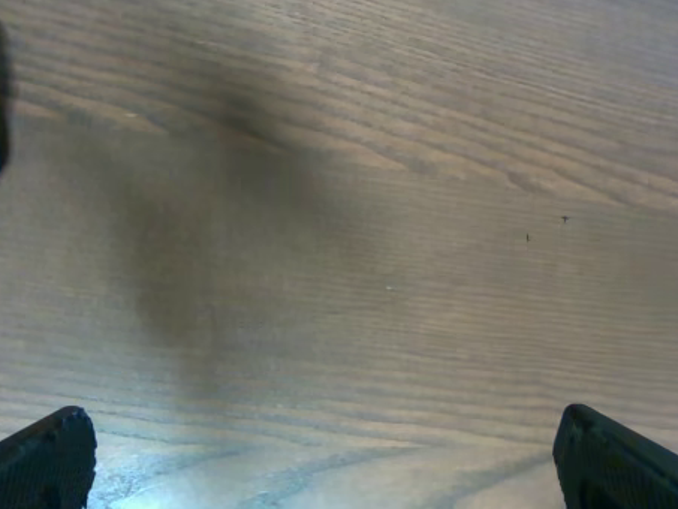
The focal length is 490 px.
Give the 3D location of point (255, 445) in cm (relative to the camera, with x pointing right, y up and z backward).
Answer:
(-4.8, -10.9, -27.4)

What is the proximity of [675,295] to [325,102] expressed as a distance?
0.308m

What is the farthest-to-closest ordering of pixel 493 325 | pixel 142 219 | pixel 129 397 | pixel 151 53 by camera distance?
pixel 493 325 → pixel 151 53 → pixel 142 219 → pixel 129 397

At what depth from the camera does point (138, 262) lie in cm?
27.5

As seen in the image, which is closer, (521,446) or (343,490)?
(343,490)

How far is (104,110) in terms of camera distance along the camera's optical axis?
28.7cm

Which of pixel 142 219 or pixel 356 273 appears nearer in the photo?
pixel 142 219

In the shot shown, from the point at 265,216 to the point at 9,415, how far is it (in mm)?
176

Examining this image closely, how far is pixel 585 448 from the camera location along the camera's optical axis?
0.280ft

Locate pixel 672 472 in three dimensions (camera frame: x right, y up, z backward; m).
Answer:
(0.045, -0.030, -0.067)

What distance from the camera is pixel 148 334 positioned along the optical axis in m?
0.269

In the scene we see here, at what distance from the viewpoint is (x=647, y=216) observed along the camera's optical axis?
1.298ft

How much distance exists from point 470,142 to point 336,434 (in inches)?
8.84

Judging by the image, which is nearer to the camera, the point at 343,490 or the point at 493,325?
the point at 343,490

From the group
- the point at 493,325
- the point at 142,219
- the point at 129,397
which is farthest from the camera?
the point at 493,325

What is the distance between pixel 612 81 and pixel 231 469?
42.0cm

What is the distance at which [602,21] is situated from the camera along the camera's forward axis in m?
0.428

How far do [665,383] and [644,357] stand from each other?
0.083 feet

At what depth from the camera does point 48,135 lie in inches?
10.82

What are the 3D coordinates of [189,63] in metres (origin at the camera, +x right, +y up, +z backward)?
(-0.097, 0.123, -0.310)

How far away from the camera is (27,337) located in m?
0.251

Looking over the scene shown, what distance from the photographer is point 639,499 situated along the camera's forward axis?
72 mm

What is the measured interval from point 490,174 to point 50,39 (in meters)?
0.303
